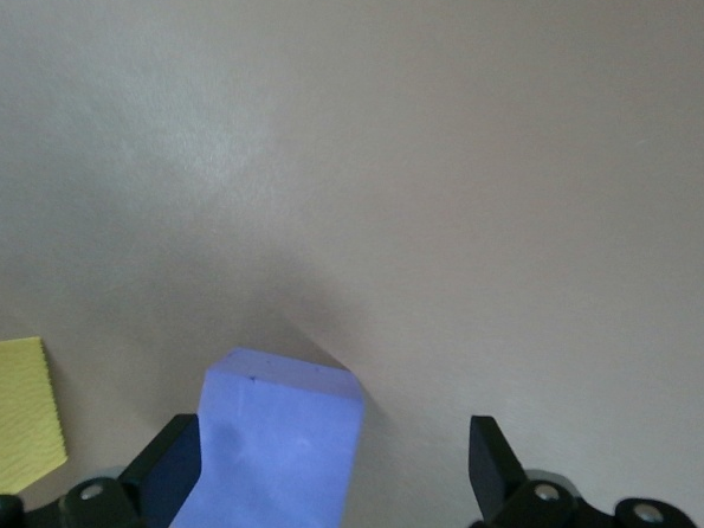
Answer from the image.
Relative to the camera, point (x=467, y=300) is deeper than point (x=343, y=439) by 65 mm.
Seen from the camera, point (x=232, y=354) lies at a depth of 214 mm.
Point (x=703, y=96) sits 250 mm from the camera.
